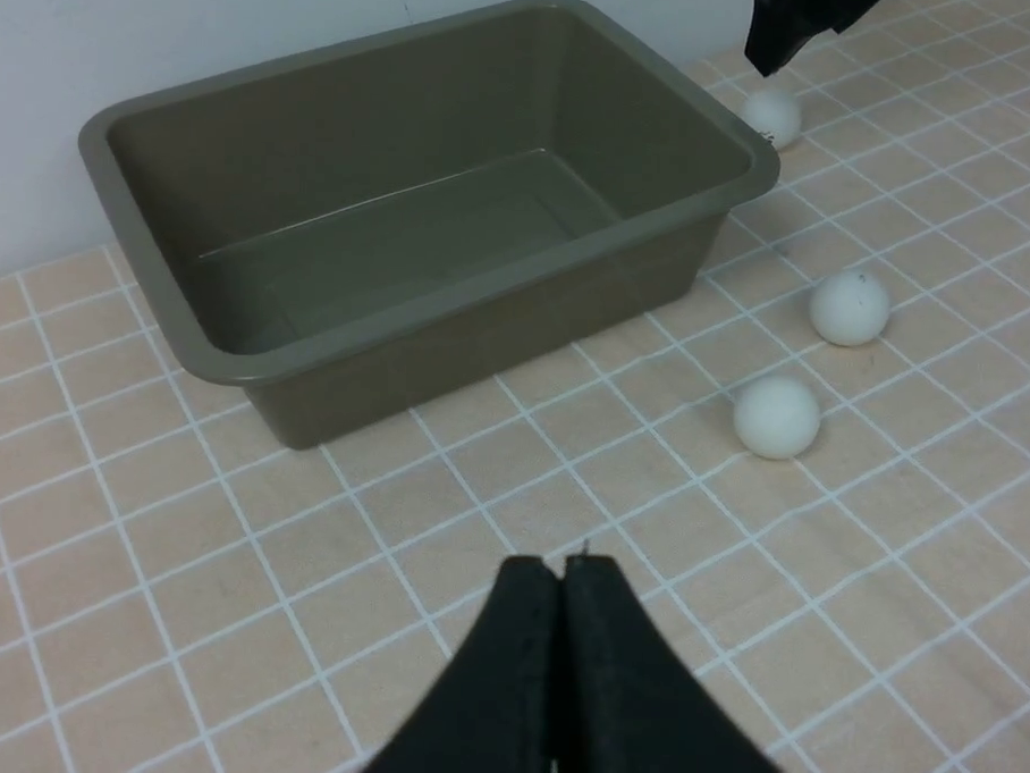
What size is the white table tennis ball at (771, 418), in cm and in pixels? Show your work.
Actual span ≈ 3.9 cm
Opposite edges: (734, 418), (819, 418)
Span in the image = 819 − 734 = 85 px
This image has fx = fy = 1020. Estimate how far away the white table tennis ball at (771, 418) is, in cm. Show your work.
Distance = focal length × actual span / span in the image = 1020 × 3.9 / 85 = 46.8 cm
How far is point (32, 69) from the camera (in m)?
0.529
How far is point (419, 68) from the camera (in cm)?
60.1
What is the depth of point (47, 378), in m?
0.534
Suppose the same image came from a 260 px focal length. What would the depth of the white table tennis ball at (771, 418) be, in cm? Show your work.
Distance = focal length × actual span / span in the image = 260 × 3.9 / 85 = 11.9 cm
